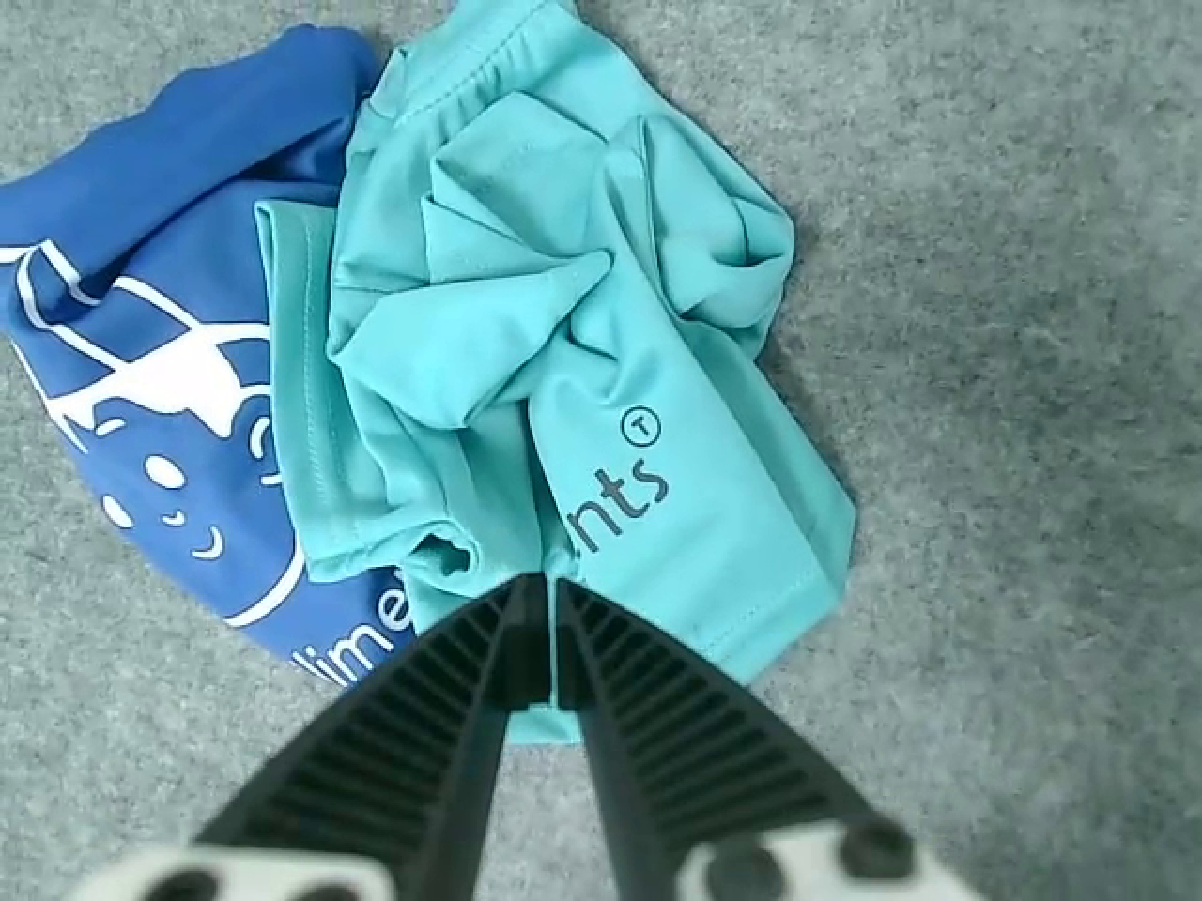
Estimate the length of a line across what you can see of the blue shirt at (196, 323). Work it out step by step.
Physical size ≈ 16.5 cm
Edges: (182, 73), (214, 613)
Size in the image = √((214 − 182)² + (613 − 73)²) = 541 px
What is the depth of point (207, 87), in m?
0.25
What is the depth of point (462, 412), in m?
0.23
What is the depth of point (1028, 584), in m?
0.26
